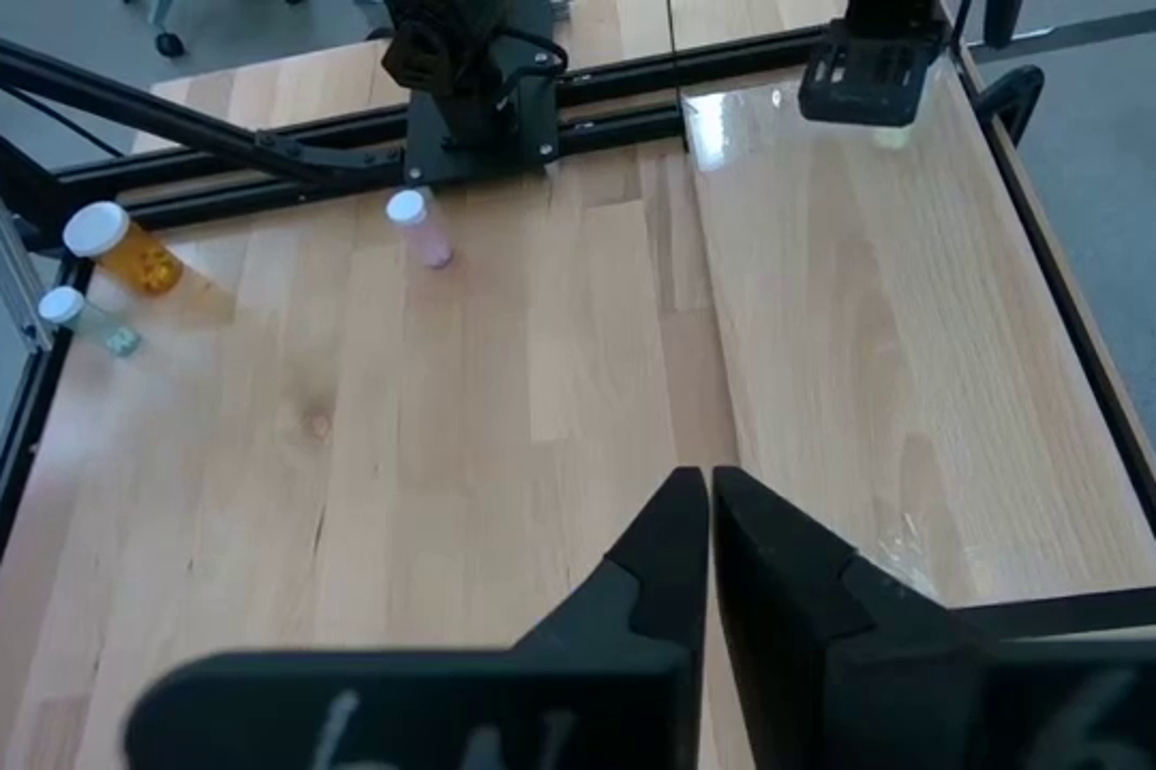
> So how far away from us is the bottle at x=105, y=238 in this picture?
50.8 cm
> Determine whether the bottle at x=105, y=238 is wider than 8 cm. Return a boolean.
false
